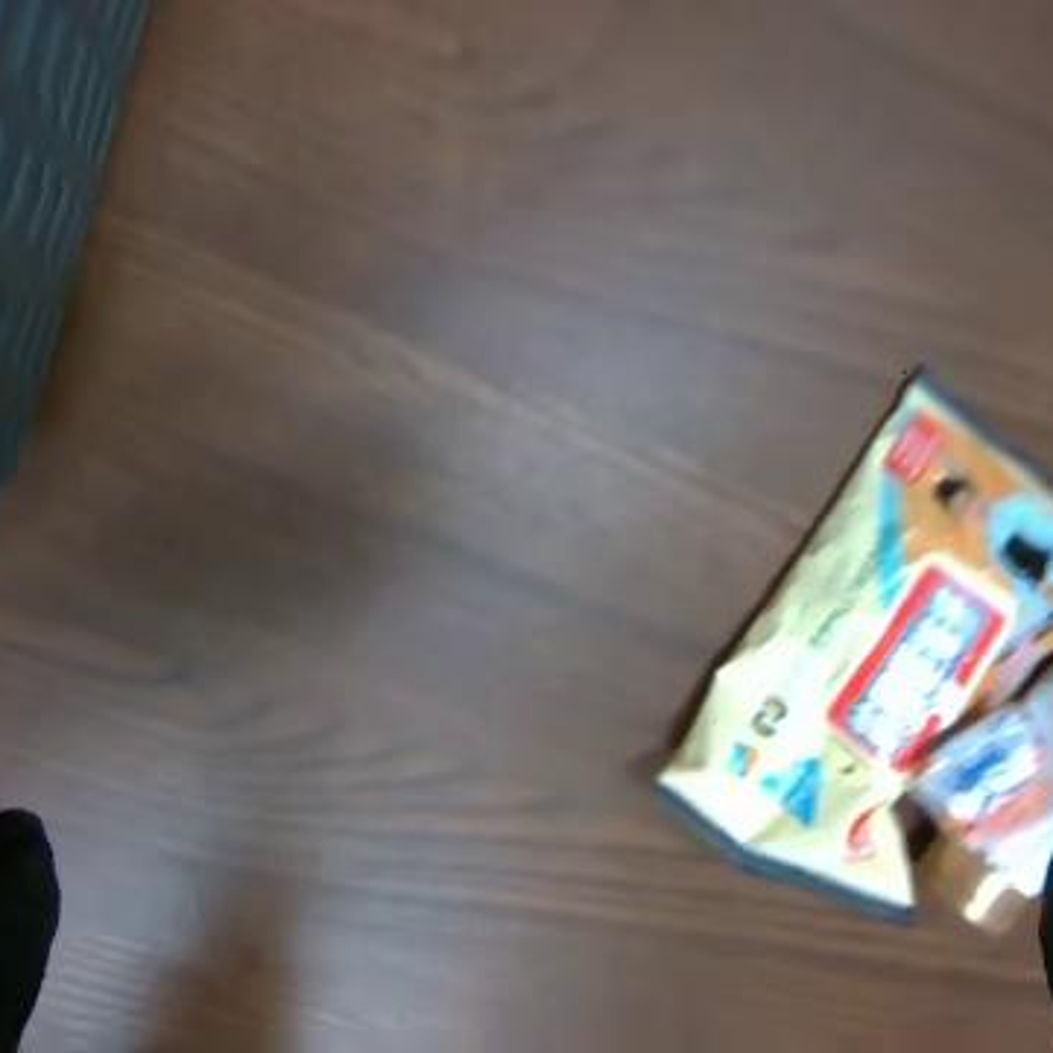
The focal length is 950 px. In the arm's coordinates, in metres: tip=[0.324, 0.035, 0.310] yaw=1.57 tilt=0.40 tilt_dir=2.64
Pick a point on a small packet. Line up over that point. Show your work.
Small packet: at (1042, 761)
Going straight down, the gripper lands at: (386, 530)
Offset right in the picture ≈ 0.272 m
Offset up in the picture ≈ -0.097 m
Picture right, in the arm's axes = (cos(yaw), sin(yaw)) = (cos(1.57), sin(1.57)) = (0.001, 1.000)
Picture up, in the arm's axes = (-sin(yaw), cos(yaw)) = (-1.000, 0.001)
Move = offset right * picture right + offset up * picture up = 0.272 * (0.001, 1.000) + (-0.097) * (-1.000, 0.001) = (0.097, 0.272) m
Target = tip + move = (0.324, 0.035) + (0.097, 0.272) = (0.421, 0.307) m
Distance to move = sqrt(0.097^2 + 0.272^2) = 0.289 m
Lined up already (within 0.02 m)? 0.289 >= 0.02, so no
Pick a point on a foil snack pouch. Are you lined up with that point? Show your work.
Foil snack pouch: at (952, 571)
Going straight down, the gripper lands at: (386, 530)
Offset right in the picture ≈ 0.246 m
Offset up in the picture ≈ -0.019 m
Picture right, in the arm's axes = (cos(yaw), sin(yaw)) = (cos(1.57), sin(1.57)) = (0.001, 1.000)
Picture up, in the arm's axes = (-sin(yaw), cos(yaw)) = (-1.000, 0.001)
Move = offset right * picture right + offset up * picture up = 0.246 * (0.001, 1.000) + (-0.019) * (-1.000, 0.001) = (0.019, 0.246) m
Target = tip + move = (0.324, 0.035) + (0.019, 0.246) = (0.343, 0.281) m
Distance to move = sqrt(0.019^2 + 0.246^2) = 0.247 m
Lined up (within 0.02 m)? 0.247 >= 0.02, so no
